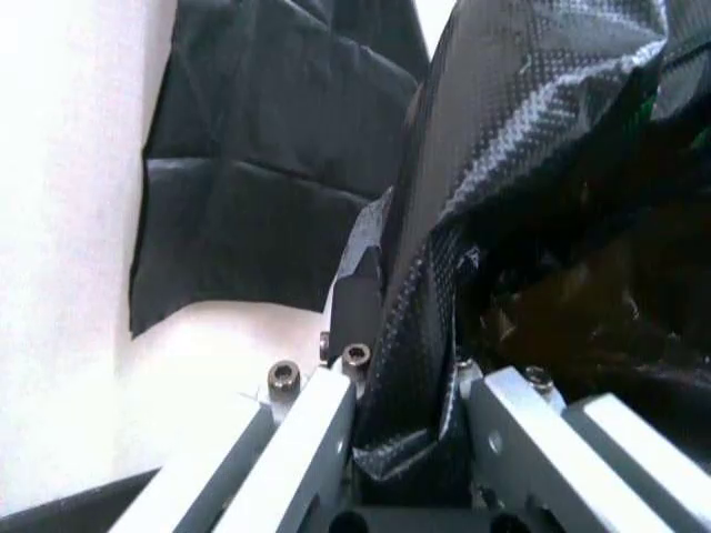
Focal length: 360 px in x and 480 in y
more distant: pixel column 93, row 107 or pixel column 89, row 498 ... pixel column 89, row 498
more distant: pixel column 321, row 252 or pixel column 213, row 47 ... pixel column 321, row 252
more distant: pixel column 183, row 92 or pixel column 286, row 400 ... pixel column 183, row 92
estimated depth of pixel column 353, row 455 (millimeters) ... 90
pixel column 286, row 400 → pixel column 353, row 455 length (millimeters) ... 20
